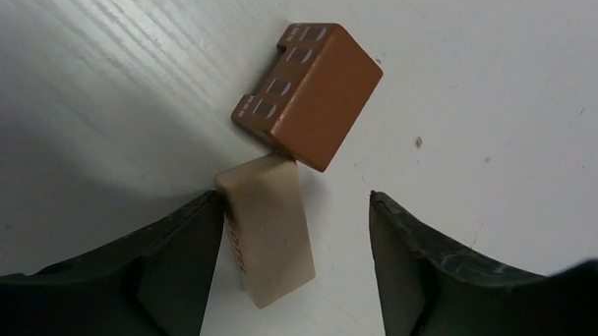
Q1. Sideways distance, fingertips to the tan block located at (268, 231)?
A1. That's 1.0 centimeters to the left.

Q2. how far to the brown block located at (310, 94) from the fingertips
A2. 4.3 centimeters from the fingertips.

